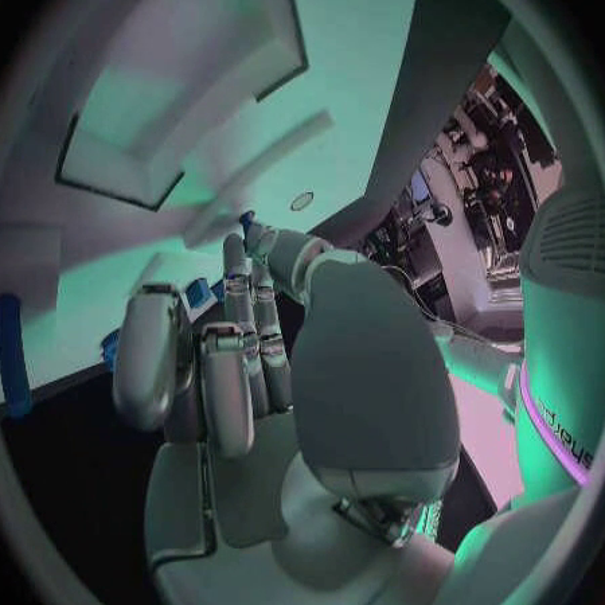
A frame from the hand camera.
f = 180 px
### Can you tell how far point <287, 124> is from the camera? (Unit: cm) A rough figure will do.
7cm.

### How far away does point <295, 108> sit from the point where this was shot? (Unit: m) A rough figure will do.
0.07m.

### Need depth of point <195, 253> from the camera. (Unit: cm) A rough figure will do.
12cm.

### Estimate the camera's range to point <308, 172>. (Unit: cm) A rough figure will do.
12cm.

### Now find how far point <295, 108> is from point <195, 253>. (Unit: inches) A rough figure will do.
4in.

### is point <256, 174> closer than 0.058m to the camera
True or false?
False.

